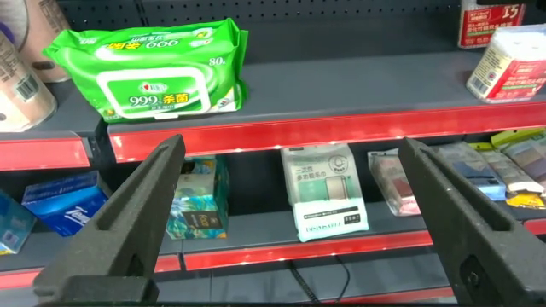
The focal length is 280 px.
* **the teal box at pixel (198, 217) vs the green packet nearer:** green packet
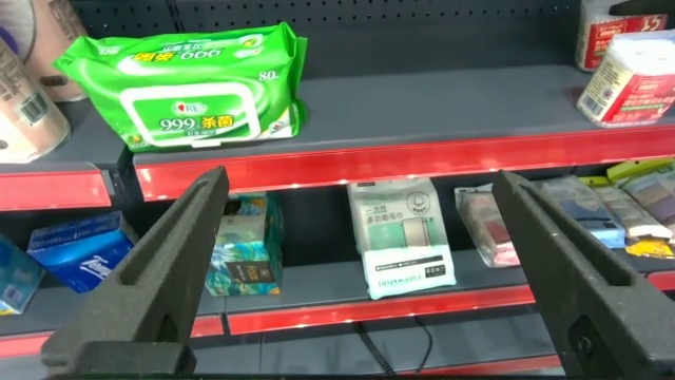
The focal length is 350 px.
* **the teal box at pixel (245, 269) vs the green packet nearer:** green packet
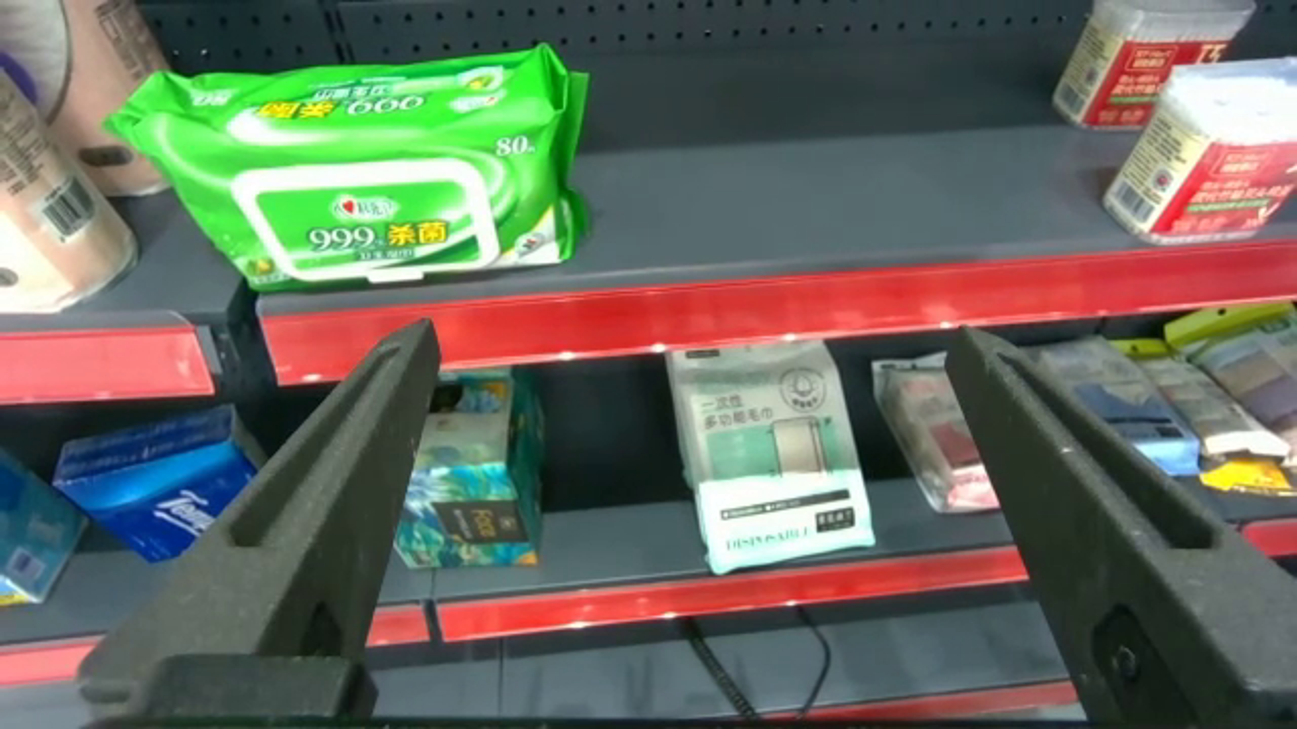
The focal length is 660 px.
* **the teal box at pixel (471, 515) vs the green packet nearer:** green packet
